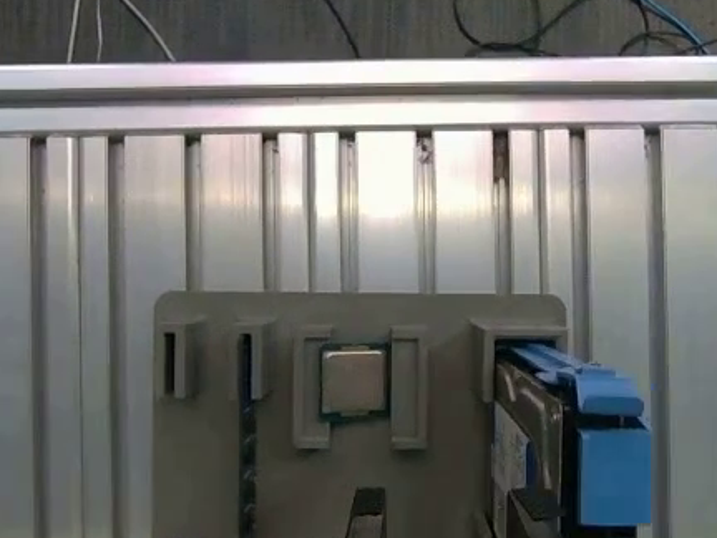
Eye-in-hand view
For this image, is the small square silver chip at (354, 379) less than 0.17 m away from the camera?
a: Yes b: No
Answer: b
Determine the distance from the small square silver chip at (354, 379) to the point at (689, 334).
a: 0.176 m b: 0.046 m c: 0.090 m
Answer: a
How far does the point at (339, 264) lie from the point of view of this shot?
a: 0.700 m b: 0.342 m c: 2.926 m d: 1.431 m
Answer: b
Estimate the distance from the camera to the grey holder at (203, 498).
a: 0.734 m b: 0.335 m
Answer: b
